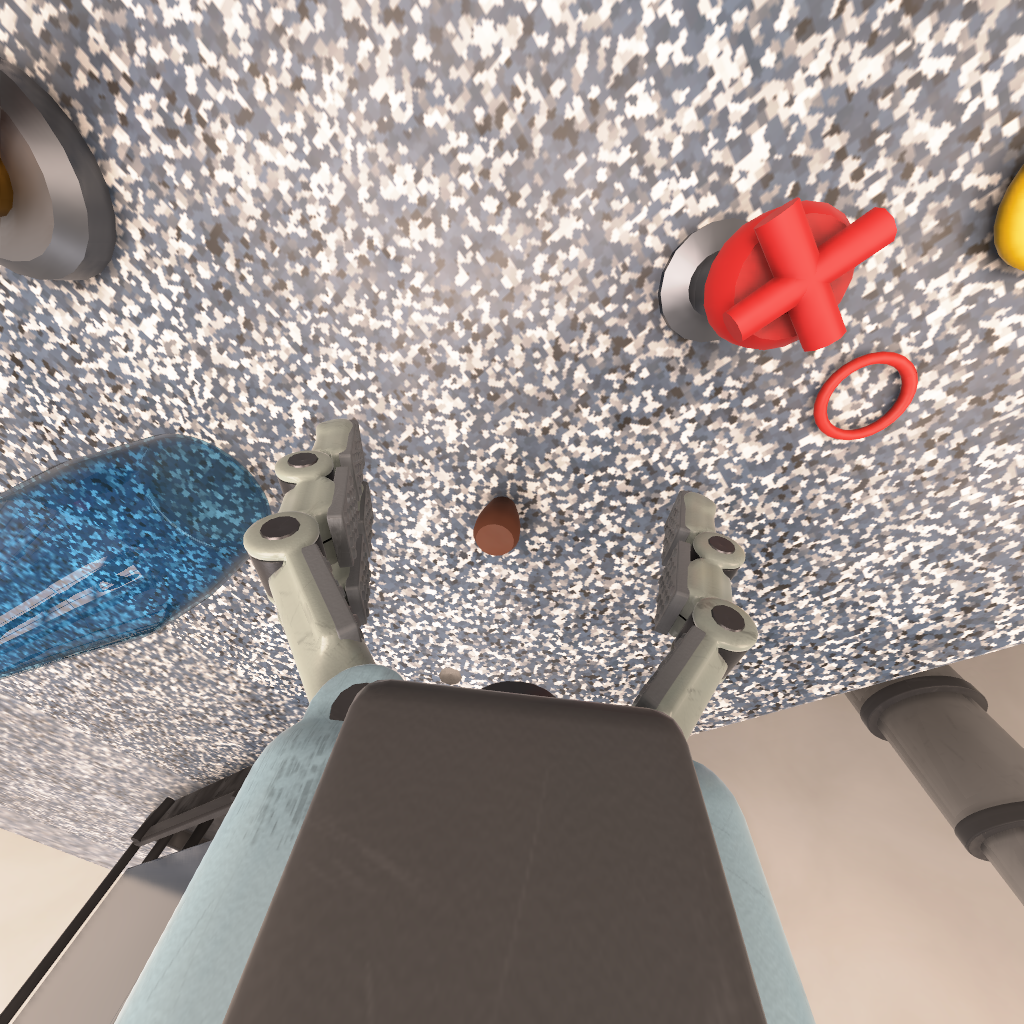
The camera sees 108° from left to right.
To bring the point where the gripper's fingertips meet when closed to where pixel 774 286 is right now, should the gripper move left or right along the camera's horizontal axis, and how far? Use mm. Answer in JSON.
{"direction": "right", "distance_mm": 80}

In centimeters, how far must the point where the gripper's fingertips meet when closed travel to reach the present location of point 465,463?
11.5

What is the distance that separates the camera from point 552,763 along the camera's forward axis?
0.031m

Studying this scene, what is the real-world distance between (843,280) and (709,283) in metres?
0.040

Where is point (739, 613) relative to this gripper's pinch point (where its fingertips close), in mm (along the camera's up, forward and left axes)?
(-34, -52, -54)

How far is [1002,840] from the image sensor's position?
408 millimetres

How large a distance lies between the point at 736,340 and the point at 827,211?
4.1 cm

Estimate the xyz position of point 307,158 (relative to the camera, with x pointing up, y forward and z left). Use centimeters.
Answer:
(17.0, 17.9, 9.8)

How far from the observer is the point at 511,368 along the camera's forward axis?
21.8cm

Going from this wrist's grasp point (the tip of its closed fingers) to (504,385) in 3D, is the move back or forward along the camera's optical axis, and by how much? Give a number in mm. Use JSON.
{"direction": "forward", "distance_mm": 78}

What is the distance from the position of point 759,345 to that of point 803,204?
41 millimetres

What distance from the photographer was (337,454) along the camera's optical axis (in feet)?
0.370

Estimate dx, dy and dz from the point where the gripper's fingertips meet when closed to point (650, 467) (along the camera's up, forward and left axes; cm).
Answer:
(2.0, 9.5, -8.7)

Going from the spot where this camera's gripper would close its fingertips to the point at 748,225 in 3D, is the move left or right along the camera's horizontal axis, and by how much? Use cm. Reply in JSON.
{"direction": "right", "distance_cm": 7.7}

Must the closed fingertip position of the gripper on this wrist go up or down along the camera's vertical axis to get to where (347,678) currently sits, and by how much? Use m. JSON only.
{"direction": "down", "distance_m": 0.034}

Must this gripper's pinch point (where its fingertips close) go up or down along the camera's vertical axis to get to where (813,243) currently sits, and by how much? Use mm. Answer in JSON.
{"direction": "up", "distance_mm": 72}

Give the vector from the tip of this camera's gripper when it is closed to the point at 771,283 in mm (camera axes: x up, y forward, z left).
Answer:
(65, -26, -80)

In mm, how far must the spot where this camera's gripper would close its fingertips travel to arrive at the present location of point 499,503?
100

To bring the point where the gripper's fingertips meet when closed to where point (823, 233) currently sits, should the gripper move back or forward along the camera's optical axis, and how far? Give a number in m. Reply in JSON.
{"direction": "back", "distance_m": 0.028}

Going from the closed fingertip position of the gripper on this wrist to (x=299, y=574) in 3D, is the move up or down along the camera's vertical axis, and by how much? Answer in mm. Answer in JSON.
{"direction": "down", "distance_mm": 21}
